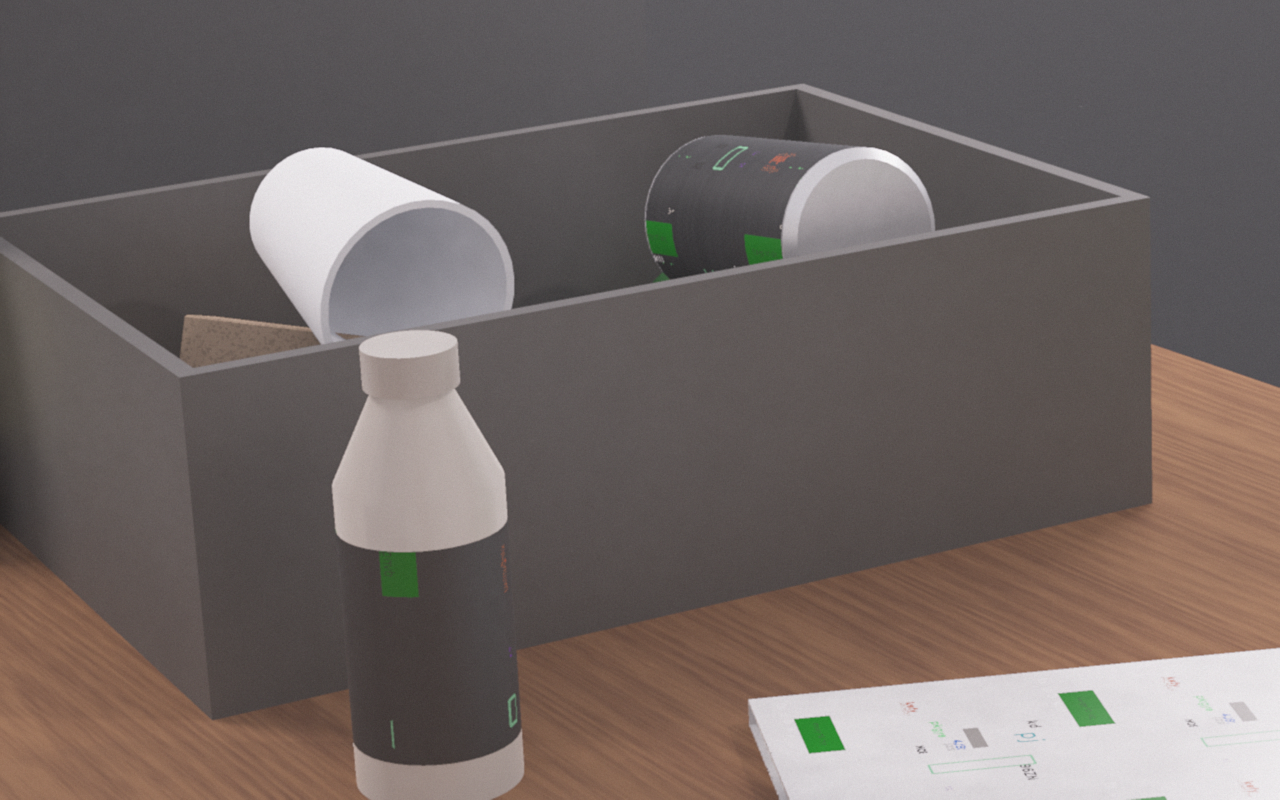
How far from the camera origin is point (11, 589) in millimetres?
1279

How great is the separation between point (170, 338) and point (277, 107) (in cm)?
40.2

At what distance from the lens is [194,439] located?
1.118 metres

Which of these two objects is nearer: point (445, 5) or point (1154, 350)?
point (1154, 350)

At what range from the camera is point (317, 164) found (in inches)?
50.54

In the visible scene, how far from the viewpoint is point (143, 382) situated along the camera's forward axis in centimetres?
114.6

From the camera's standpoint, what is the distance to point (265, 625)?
3.759 feet

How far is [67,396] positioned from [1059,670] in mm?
372

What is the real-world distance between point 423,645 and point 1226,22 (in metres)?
5.025

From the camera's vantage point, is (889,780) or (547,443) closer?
(889,780)

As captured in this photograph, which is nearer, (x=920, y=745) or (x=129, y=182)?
(x=920, y=745)

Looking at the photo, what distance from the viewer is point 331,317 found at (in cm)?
128.7

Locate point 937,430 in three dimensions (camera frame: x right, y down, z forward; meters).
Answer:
(0.109, 0.011, 1.251)

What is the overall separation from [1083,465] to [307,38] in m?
0.618

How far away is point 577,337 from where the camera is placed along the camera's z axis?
1.173m

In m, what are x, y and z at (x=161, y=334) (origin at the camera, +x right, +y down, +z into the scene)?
(-0.192, -0.026, 1.376)

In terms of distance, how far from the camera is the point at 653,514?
120.5 centimetres

